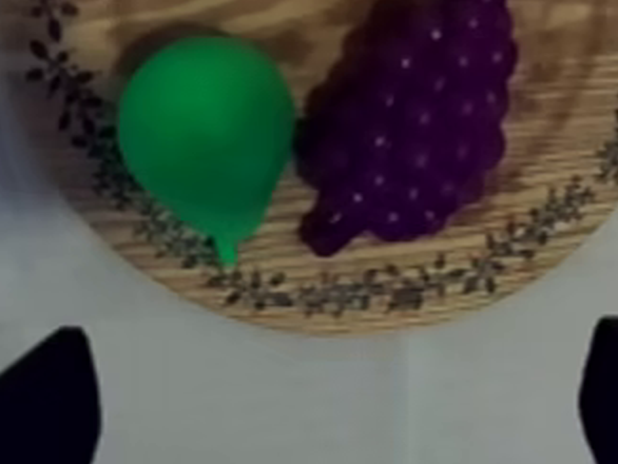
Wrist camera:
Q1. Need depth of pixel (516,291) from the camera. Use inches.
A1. Close to 14.0 inches.

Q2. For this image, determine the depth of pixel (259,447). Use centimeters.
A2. It's roughly 37.4 centimeters from the lens.

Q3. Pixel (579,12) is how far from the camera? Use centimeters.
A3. Its depth is about 32.7 centimeters.

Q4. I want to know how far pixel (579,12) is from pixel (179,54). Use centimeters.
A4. Close to 19.0 centimeters.

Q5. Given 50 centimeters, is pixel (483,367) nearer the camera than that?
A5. Yes

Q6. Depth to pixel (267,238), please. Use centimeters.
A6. I'd say 33.3 centimeters.

